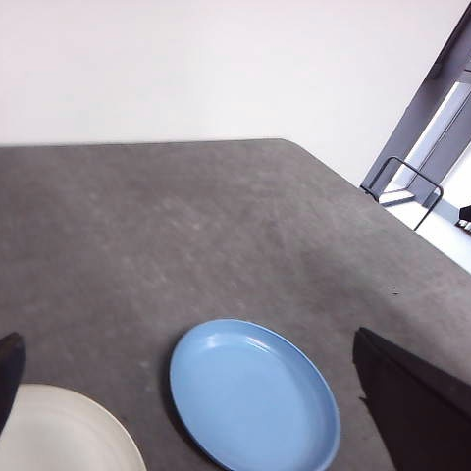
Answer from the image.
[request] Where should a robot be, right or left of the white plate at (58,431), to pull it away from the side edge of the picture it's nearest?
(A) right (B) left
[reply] A
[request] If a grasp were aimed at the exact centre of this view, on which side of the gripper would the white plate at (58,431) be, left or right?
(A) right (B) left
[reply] B
